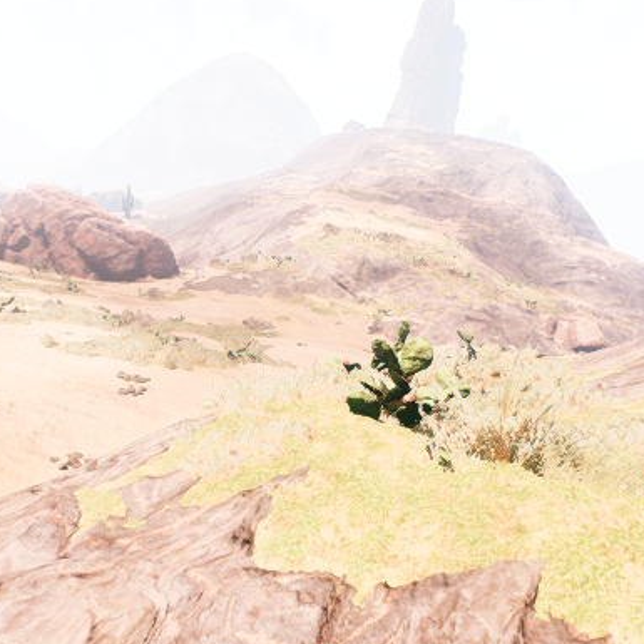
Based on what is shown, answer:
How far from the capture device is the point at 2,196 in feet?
221

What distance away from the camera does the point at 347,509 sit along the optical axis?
180cm

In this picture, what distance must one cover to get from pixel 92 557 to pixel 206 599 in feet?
2.02

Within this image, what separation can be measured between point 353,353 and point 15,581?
71.3 ft

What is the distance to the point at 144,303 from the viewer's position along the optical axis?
25.3 m

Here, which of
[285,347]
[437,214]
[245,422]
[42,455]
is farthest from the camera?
[437,214]

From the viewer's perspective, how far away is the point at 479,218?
60.6m

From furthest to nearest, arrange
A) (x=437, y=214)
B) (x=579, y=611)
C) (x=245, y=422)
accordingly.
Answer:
(x=437, y=214) → (x=245, y=422) → (x=579, y=611)

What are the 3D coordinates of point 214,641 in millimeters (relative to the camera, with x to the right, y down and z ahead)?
(-319, 955, 1473)

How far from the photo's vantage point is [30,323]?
15906mm

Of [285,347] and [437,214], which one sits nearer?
[285,347]

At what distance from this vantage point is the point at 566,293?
174ft

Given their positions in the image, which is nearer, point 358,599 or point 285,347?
point 358,599

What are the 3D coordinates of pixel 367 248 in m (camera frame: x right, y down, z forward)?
(2.95, -4.77, 37.58)

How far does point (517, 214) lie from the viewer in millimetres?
63241

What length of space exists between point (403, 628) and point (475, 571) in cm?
26

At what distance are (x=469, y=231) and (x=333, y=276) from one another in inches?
1082

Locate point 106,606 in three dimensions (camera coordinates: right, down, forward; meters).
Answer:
(-0.74, 0.98, 1.68)

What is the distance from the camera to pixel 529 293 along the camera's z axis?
148 ft

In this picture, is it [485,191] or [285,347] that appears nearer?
[285,347]

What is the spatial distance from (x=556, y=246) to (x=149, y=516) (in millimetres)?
63163

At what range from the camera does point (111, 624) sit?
161 cm

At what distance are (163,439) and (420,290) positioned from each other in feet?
110
